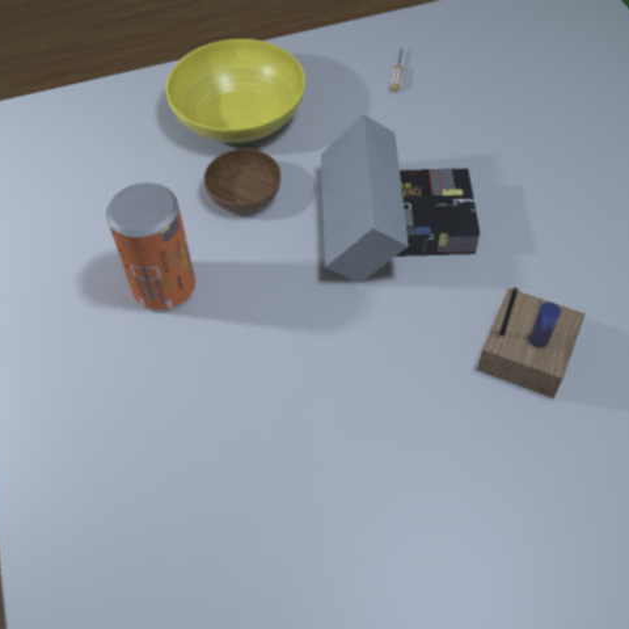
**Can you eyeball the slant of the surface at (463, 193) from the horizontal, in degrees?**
about 0 degrees

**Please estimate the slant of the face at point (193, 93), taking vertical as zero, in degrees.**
about 47 degrees

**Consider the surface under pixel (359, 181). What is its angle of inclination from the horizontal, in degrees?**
about 51 degrees

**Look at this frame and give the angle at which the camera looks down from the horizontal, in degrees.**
about 55 degrees

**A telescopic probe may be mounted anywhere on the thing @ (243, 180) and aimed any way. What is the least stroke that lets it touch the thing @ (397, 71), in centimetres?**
about 19.8 cm

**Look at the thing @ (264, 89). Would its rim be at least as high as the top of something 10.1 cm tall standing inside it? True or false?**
false

